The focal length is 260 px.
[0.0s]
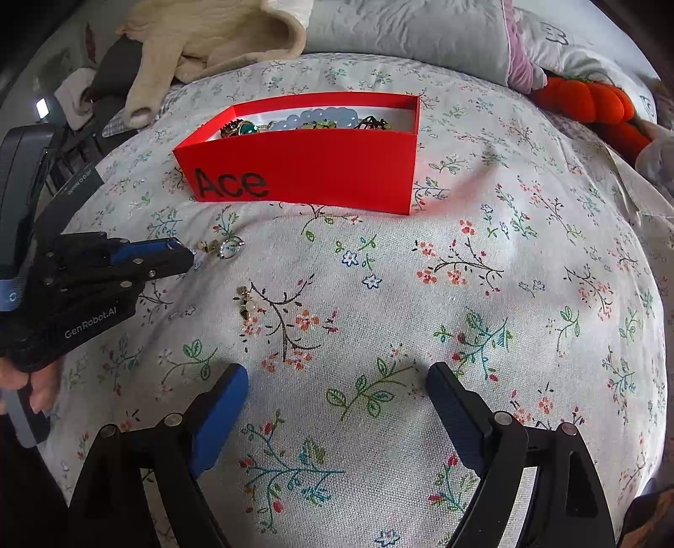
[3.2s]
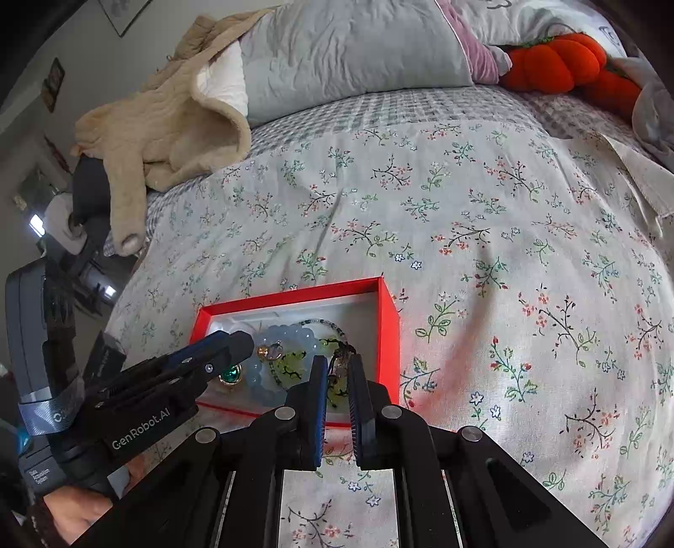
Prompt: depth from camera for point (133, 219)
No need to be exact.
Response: approx. 25 inches

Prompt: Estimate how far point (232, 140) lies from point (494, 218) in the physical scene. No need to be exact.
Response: approx. 21 inches

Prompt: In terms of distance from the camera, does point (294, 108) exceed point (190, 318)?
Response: yes

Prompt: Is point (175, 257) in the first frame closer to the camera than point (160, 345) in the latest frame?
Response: yes

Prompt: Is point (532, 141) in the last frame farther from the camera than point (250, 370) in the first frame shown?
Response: yes

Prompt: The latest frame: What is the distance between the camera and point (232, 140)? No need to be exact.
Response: approx. 19 inches

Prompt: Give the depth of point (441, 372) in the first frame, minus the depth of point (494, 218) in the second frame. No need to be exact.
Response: -5 inches

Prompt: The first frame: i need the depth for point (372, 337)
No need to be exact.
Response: approx. 5 inches

